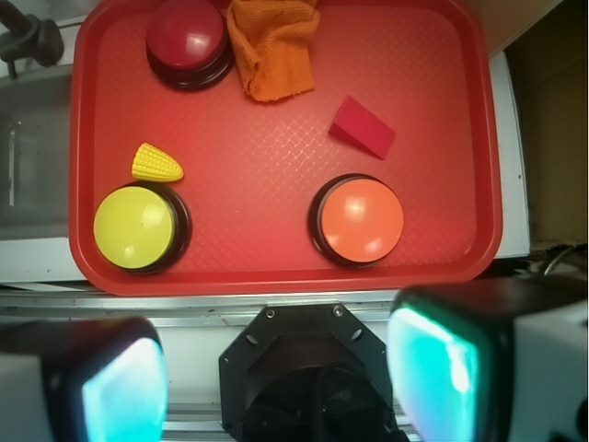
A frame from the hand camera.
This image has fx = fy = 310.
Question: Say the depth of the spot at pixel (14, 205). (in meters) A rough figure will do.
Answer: About 0.28 m.

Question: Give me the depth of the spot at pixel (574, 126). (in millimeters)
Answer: I'd estimate 248 mm.

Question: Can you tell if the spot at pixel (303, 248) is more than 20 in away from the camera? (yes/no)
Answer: No.

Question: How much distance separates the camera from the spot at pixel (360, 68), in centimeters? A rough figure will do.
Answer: 29 cm from the camera.

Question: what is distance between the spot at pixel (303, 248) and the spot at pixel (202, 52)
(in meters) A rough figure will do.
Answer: They're about 0.20 m apart.

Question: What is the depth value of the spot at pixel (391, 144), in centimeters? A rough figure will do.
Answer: It's roughly 29 cm from the lens.

